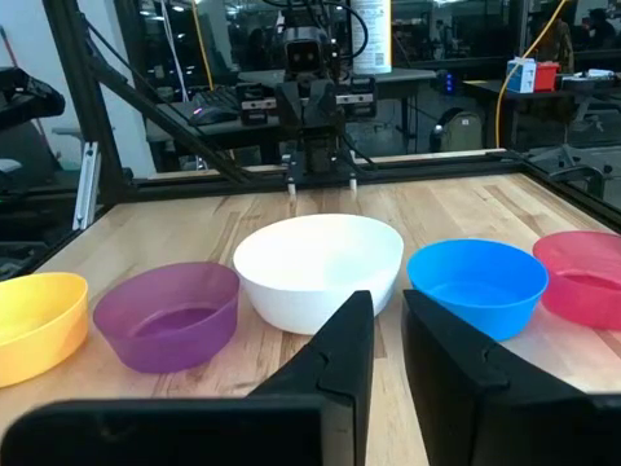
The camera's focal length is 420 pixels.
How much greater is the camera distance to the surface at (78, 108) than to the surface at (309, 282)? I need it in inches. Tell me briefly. 10.1 inches farther.
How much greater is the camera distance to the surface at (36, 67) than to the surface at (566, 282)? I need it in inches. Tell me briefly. 108.5 inches farther.
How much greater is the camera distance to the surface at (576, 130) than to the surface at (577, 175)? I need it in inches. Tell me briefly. 105.7 inches farther.
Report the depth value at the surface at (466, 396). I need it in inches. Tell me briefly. Approximately 2.4 inches.
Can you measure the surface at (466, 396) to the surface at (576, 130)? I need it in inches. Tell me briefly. 158.5 inches
